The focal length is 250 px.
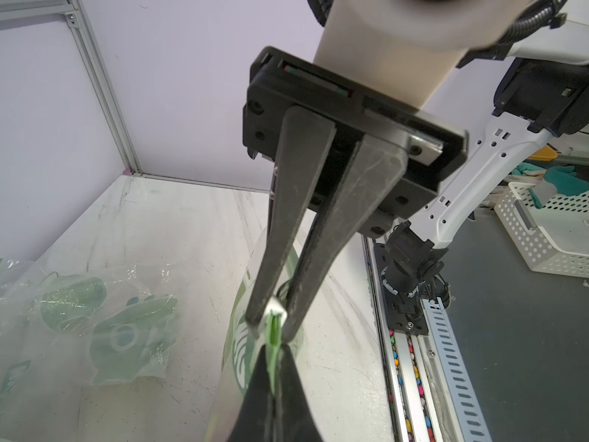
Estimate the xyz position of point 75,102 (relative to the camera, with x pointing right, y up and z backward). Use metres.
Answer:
(-0.524, 0.264, -0.553)

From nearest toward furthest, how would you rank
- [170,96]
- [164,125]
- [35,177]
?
[35,177]
[170,96]
[164,125]

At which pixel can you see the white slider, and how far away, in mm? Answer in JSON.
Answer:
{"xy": [276, 308], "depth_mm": 96}

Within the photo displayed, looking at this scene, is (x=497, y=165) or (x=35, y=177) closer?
(x=497, y=165)

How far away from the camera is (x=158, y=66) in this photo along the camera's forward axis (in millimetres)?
582

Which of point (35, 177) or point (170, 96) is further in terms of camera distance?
point (170, 96)

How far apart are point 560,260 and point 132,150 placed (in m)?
1.121

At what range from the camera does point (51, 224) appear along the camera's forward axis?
0.534 m

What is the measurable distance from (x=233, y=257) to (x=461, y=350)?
18.39 inches

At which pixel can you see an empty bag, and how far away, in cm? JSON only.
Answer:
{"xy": [63, 305], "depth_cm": 43.4}

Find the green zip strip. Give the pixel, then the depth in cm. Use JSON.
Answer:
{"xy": [274, 333], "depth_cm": 9.1}

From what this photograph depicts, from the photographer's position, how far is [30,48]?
1.457 feet

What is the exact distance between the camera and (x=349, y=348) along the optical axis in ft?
1.473

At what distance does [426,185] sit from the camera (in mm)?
124

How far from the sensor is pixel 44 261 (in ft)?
1.610

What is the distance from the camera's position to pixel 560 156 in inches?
29.19

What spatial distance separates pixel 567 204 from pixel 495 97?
0.590 metres

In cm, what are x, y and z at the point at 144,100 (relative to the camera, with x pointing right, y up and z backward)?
(-40.5, 30.3, -63.7)

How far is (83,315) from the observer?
0.427 metres

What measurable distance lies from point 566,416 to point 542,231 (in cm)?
33.4
